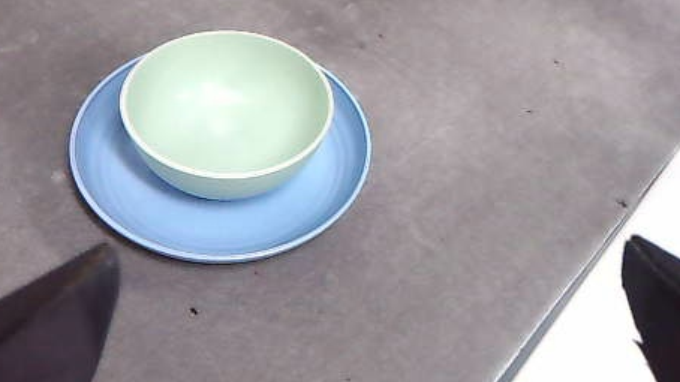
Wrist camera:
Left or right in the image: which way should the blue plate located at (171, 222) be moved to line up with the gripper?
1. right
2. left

1

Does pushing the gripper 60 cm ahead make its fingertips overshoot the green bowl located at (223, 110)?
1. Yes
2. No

1

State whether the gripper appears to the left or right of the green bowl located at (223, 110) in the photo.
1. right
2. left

1

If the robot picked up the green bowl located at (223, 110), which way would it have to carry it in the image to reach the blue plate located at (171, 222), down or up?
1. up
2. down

2

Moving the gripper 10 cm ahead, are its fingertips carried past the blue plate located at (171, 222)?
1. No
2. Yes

1

